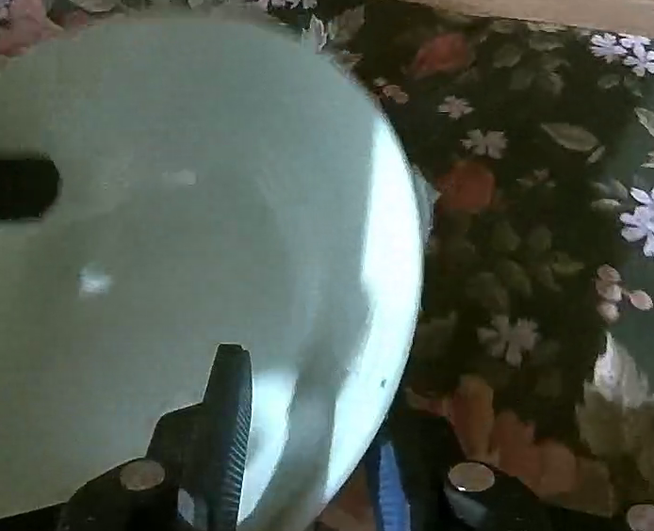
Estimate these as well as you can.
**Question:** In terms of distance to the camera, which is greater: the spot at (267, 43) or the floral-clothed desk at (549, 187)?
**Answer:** the floral-clothed desk at (549, 187)

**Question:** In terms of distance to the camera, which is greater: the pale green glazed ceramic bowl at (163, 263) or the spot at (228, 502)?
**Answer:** the pale green glazed ceramic bowl at (163, 263)

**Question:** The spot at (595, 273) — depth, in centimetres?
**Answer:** approx. 15.4 cm

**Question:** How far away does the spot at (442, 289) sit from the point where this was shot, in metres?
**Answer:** approx. 0.158 m

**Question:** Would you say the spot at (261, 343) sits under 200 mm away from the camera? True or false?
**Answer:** true

